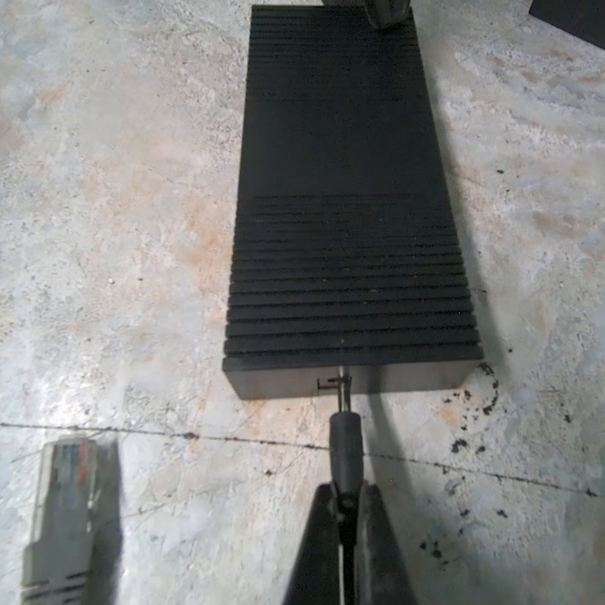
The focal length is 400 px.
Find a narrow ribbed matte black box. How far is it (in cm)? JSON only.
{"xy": [349, 277], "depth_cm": 11.1}
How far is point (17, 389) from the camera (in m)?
0.120
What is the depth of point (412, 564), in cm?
10.5
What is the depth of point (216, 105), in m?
0.175
